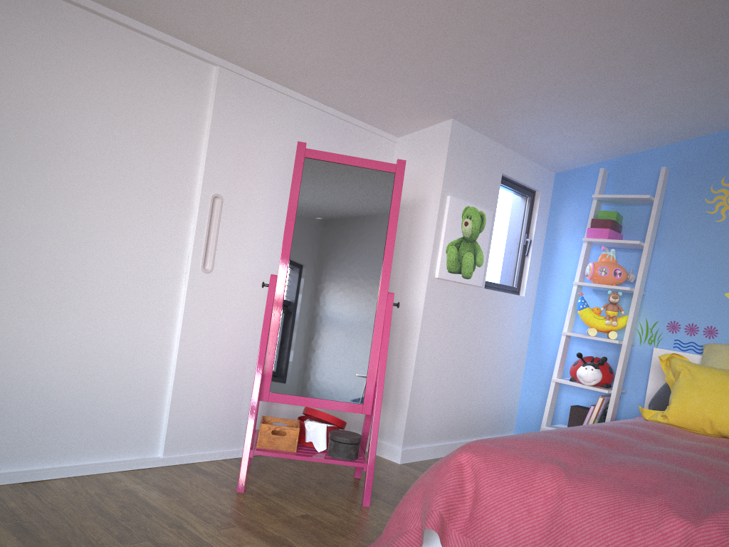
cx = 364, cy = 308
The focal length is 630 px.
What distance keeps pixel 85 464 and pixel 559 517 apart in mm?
1800

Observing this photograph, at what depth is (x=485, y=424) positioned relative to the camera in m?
3.96

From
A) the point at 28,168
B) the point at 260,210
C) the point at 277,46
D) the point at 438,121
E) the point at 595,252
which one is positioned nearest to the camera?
the point at 28,168

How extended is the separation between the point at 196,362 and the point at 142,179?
0.81 m

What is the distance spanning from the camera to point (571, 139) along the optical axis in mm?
3621

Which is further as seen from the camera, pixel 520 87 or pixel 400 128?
pixel 400 128

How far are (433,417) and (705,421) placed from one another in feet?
4.41

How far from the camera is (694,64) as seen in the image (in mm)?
2798

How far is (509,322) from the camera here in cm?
401

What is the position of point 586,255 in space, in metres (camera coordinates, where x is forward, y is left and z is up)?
(3.86, -1.36, 0.32)

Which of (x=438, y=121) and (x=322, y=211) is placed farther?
(x=438, y=121)

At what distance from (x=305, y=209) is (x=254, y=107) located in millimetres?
533

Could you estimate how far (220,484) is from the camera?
102 inches

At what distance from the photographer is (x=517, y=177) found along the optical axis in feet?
12.7

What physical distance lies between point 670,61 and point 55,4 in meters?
2.49

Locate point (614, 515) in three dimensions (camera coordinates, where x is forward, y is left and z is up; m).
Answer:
(1.72, -0.68, -0.56)

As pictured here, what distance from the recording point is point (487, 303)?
12.4 feet

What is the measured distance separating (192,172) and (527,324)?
247 centimetres

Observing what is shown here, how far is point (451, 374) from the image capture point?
3612 mm

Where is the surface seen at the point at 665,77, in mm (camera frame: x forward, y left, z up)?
(2914, -1391, 1064)

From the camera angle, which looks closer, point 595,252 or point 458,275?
point 458,275

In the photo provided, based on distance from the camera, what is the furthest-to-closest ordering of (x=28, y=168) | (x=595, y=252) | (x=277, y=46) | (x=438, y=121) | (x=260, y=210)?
1. (x=595, y=252)
2. (x=438, y=121)
3. (x=260, y=210)
4. (x=277, y=46)
5. (x=28, y=168)

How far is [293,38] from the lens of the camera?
2.53 meters
